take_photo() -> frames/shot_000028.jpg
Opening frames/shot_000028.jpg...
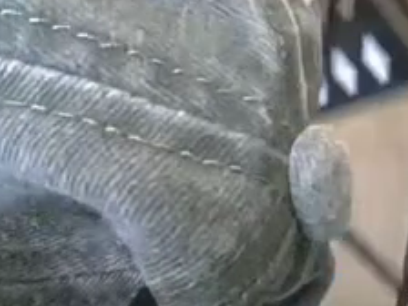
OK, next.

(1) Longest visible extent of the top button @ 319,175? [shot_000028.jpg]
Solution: ~20 millimeters
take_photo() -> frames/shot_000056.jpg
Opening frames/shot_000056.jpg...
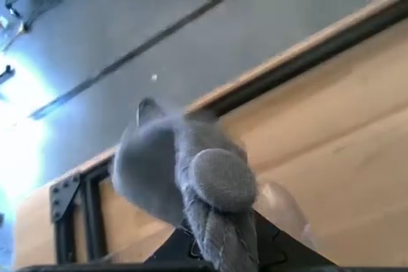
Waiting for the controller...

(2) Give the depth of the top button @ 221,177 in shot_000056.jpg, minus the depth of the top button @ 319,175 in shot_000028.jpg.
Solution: -21 millimeters
